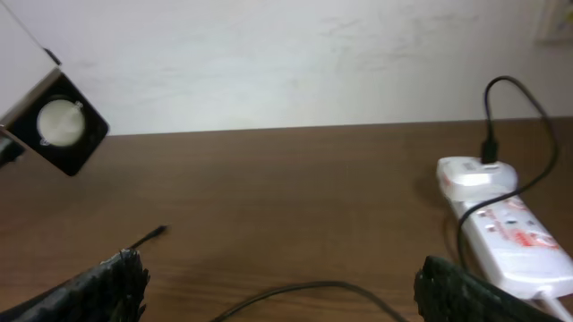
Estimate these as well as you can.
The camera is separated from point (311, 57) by 56 cm.
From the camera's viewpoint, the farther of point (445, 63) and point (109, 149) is point (109, 149).
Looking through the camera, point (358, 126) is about 61 cm away.
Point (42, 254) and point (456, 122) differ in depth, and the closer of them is point (42, 254).
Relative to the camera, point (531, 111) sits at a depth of 55 cm.
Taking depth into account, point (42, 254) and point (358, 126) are 56 cm apart.
